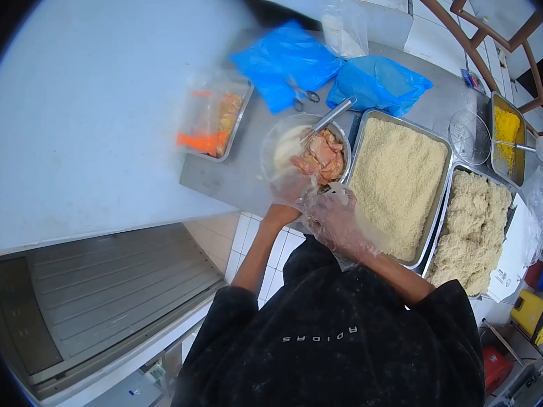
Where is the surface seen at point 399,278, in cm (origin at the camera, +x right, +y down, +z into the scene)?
(22.6, 13.3, 30.1)

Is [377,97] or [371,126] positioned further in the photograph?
[371,126]

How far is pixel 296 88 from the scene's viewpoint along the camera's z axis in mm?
587

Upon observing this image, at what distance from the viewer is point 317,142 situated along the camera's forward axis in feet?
1.688

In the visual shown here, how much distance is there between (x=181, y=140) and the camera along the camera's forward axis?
2.087 feet

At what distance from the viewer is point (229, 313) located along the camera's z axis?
0.327 metres

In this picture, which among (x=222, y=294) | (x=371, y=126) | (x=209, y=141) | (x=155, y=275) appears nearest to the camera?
(x=222, y=294)

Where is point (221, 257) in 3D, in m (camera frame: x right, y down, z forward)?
(-0.432, 0.461, 1.702)

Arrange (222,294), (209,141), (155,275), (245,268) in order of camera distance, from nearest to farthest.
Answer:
(222,294) < (245,268) < (209,141) < (155,275)

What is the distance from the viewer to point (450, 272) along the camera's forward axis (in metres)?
0.388

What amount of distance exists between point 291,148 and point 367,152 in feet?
0.696

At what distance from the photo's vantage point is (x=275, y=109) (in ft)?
2.005

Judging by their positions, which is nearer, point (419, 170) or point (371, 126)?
point (419, 170)

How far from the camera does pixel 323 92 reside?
1.852 ft

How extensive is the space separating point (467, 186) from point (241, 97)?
2.480 feet

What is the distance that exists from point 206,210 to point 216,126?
520 mm

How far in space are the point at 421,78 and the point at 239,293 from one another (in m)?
0.650

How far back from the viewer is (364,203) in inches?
21.02

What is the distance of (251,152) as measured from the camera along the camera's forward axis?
25.42 inches

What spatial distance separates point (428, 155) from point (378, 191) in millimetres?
188

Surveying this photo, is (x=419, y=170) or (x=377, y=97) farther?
(x=419, y=170)

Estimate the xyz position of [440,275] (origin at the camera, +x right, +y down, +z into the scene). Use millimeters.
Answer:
(457, 196, 403)

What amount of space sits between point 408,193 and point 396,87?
294mm
